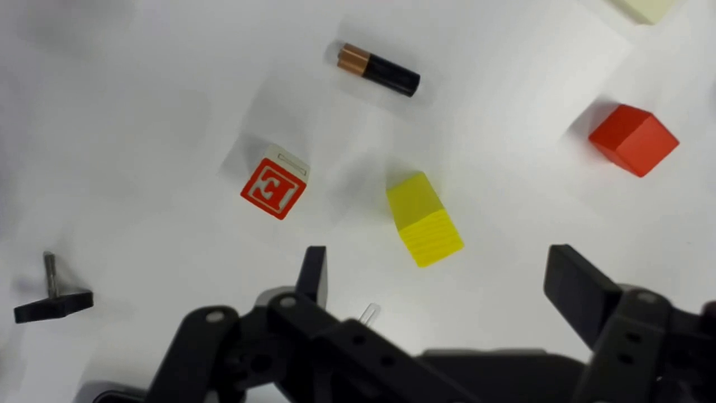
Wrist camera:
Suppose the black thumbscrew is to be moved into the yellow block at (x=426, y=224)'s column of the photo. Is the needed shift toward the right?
Yes
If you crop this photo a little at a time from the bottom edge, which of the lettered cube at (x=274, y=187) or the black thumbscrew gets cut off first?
The black thumbscrew
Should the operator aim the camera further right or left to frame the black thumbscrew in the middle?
Left
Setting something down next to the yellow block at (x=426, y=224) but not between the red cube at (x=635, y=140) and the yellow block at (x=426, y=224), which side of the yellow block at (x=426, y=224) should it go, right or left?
Left
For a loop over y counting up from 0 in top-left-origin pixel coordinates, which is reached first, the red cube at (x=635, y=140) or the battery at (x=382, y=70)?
The battery
